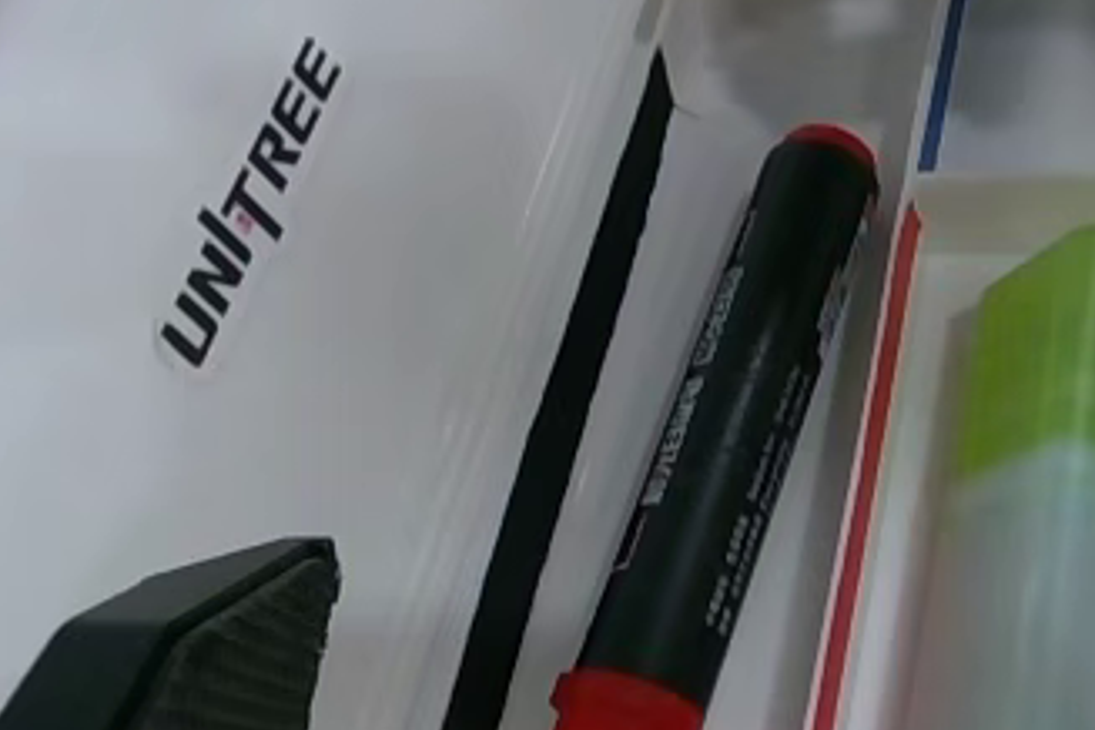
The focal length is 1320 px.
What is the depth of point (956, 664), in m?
0.14
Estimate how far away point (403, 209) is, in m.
0.17
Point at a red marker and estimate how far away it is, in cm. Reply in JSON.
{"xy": [631, 698], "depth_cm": 14.4}
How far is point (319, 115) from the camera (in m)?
0.16
